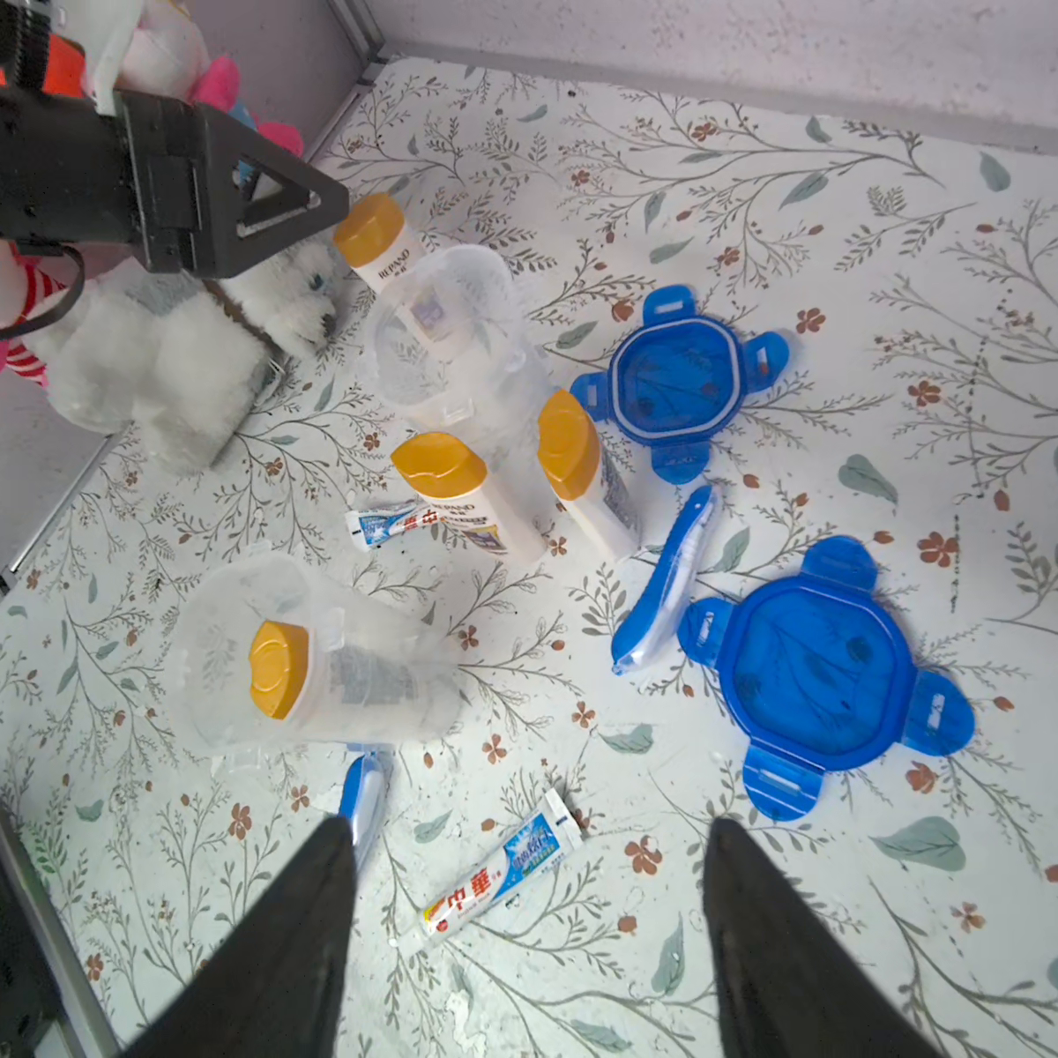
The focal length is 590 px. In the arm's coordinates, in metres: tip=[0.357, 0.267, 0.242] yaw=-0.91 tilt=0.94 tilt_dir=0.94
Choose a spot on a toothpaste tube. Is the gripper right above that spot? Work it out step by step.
Toothpaste tube: at (550, 835)
Going straight down, the gripper lands at: (697, 824)
Offset right in the picture ≈ -0.074 m
Offset up in the picture ≈ -0.006 m
Picture right, in the arm's axes = (cos(yaw), sin(yaw)) = (cos(-0.91), sin(-0.91)) = (0.614, -0.790)
Picture up, in the arm's axes = (-sin(yaw), cos(yaw)) = (0.790, 0.614)
Move = offset right · picture right + offset up · picture up = -0.074 · (0.614, -0.790) + (-0.006) · (0.790, 0.614) = (-0.050, 0.055) m
Target = tip + move = (0.357, 0.267) + (-0.050, 0.055) = (0.307, 0.322) m
Length of the move = √((-0.050)² + 0.055²) = 0.074 m
Lined up (within 0.02 m)? 0.074 ≥ 0.02, so no
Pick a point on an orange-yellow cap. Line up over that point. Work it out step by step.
Orange-yellow cap: at (280, 641)
Going straight down, the gripper lands at: (697, 824)
Offset right in the picture ≈ -0.144 m
Offset up in the picture ≈ 0.064 m
Picture right, in the arm's axes = (cos(yaw), sin(yaw)) = (cos(-0.91), sin(-0.91)) = (0.614, -0.790)
Picture up, in the arm's axes = (-sin(yaw), cos(yaw)) = (0.790, 0.614)
Move = offset right · picture right + offset up · picture up = -0.144 · (0.614, -0.790) + 0.064 · (0.790, 0.614) = (-0.038, 0.153) m
Target = tip + move = (0.357, 0.267) + (-0.038, 0.153) = (0.319, 0.420) m
Length of the move = √((-0.038)² + 0.153²) = 0.158 m
Lined up before moving (within 0.02 m)? 0.158 ≥ 0.02, so no
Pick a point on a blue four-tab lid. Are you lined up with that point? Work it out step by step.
Blue four-tab lid: at (827, 689)
Going straight down, the gripper lands at: (697, 824)
Offset right in the picture ≈ 0.069 m
Offset up in the picture ≈ 0.056 m
Picture right, in the arm's axes = (cos(yaw), sin(yaw)) = (cos(-0.91), sin(-0.91)) = (0.614, -0.790)
Picture up, in the arm's axes = (-sin(yaw), cos(yaw)) = (0.790, 0.614)
Move = offset right · picture right + offset up · picture up = 0.069 · (0.614, -0.790) + 0.056 · (0.790, 0.614) = (0.087, -0.020) m
Target = tip + move = (0.357, 0.267) + (0.087, -0.020) = (0.444, 0.247) m
Length of the move = √(0.087² + (-0.020)²) = 0.089 m
Lined up (within 0.02 m)? 0.089 ≥ 0.02, so no
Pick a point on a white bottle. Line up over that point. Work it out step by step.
White bottle: at (579, 468)
Going straight down, the gripper lands at: (697, 824)
Offset right in the picture ≈ -0.019 m
Offset up in the picture ≈ 0.127 m
Picture right, in the arm's axes = (cos(yaw), sin(yaw)) = (cos(-0.91), sin(-0.91)) = (0.614, -0.790)
Picture up, in the arm's axes = (-sin(yaw), cos(yaw)) = (0.790, 0.614)
Move = offset right · picture right + offset up · picture up = -0.019 · (0.614, -0.790) + 0.127 · (0.790, 0.614) = (0.089, 0.093) m
Target = tip + move = (0.357, 0.267) + (0.089, 0.093) = (0.446, 0.360) m
Length of the move = √(0.089² + 0.093²) = 0.129 m
Lined up before moving (within 0.02 m)? 0.129 ≥ 0.02, so no
